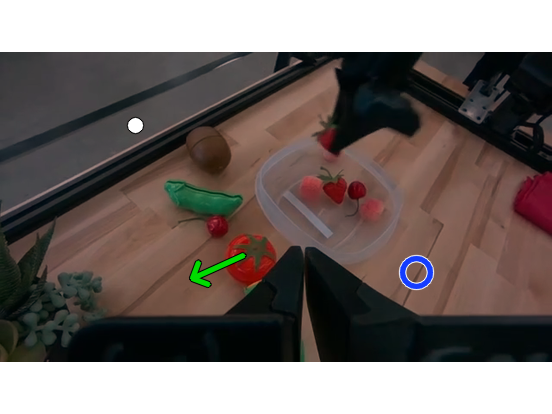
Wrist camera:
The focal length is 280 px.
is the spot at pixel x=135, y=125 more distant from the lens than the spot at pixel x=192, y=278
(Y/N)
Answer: Y
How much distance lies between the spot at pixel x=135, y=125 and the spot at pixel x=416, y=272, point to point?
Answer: roughly 157.1 centimeters
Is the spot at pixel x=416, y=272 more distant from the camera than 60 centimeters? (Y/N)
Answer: N
